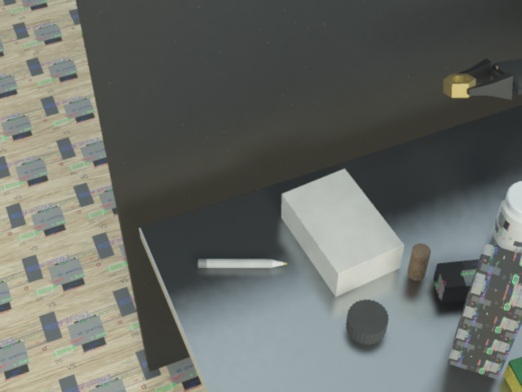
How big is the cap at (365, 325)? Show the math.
Actual size ≈ 6.4 cm
Endpoints: (362, 343), (371, 300)
Size in pixels = √((371 - 362)² + (343 - 300)²) = 44 px
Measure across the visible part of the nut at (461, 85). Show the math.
Actual size ≈ 4.2 cm
Endpoints: (444, 85), (475, 85)
Size in pixels = 475 - 444 = 31 px
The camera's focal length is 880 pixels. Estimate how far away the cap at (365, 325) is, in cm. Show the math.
Distance from the camera = focal length · actual size / size in pixels = 880 · 6.4 / 44 = 128.0 cm
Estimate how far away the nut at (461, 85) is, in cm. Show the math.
Distance from the camera = focal length · actual size / size in pixels = 880 · 4.2 / 31 = 119.2 cm
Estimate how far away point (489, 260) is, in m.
1.134
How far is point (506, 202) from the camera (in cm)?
132.4
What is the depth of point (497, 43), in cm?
163.1
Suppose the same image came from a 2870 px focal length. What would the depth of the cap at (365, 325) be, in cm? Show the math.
Distance from the camera = focal length · actual size / size in pixels = 2870 · 6.4 / 44 = 417.5 cm
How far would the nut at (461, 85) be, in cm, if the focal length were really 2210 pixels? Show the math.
Distance from the camera = focal length · actual size / size in pixels = 2210 · 4.2 / 31 = 299.4 cm
